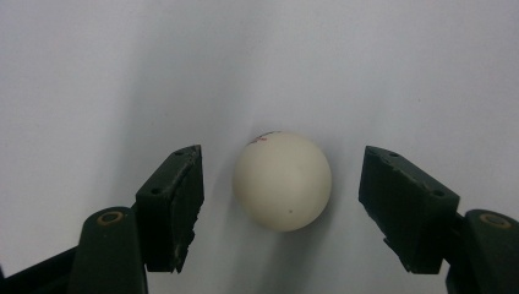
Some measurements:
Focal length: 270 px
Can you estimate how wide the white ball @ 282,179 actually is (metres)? approx. 0.04 metres
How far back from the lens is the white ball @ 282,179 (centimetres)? approx. 10 centimetres
